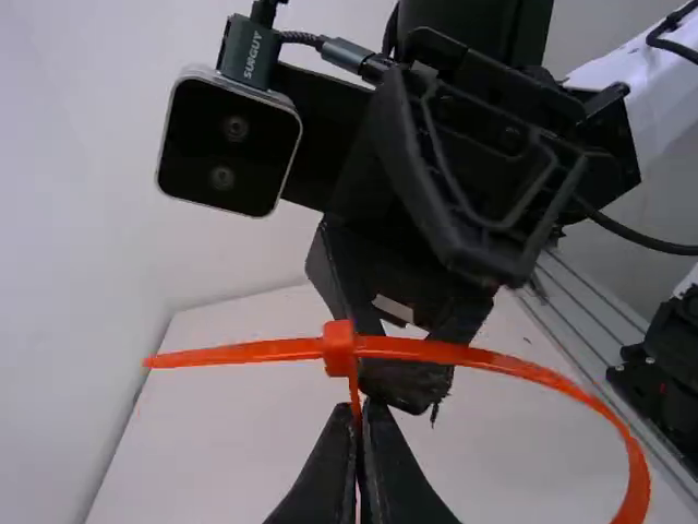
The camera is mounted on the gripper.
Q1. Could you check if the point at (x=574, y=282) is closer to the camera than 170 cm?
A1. yes

